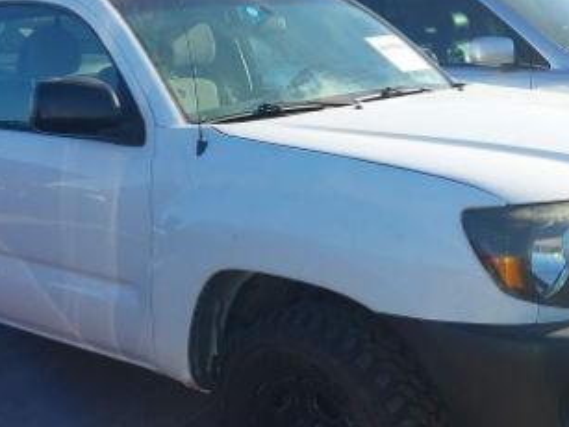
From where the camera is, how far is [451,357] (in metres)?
2.44

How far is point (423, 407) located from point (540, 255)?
54cm

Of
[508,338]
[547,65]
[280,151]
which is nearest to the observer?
[508,338]

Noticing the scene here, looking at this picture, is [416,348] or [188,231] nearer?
[416,348]

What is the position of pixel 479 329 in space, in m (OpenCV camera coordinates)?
(0.50, 0.30, 2.40)

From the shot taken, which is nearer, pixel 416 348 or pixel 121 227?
pixel 416 348

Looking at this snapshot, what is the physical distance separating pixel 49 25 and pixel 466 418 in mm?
2281

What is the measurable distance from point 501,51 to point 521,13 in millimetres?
805

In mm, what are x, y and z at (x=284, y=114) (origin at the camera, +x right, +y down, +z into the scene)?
(-1, -344, 3241)

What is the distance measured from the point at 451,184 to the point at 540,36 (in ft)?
14.0

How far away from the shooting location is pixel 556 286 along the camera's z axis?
95.8 inches

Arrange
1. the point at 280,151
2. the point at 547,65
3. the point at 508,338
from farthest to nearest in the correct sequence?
the point at 547,65, the point at 280,151, the point at 508,338

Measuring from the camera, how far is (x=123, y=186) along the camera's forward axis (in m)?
3.21

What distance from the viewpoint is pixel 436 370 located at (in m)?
2.49

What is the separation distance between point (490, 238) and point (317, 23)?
5.99ft

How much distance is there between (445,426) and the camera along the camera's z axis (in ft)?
8.63

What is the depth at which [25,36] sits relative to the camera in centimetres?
382

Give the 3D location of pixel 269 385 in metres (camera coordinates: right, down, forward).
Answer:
(-0.05, 0.54, 2.88)

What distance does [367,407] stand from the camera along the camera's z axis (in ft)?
8.43

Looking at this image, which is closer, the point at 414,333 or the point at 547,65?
the point at 414,333

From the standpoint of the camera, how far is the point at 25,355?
4.86 m

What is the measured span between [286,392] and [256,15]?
1.63m

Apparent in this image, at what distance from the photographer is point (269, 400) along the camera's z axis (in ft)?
9.61
